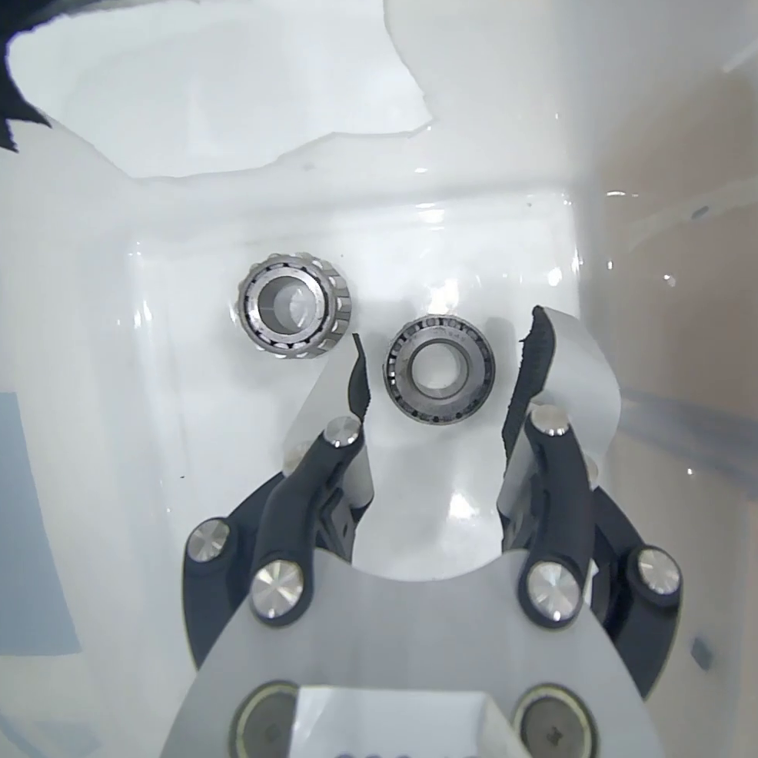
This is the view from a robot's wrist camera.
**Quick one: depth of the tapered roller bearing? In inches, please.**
5.3 inches.

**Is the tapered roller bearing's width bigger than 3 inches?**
No.

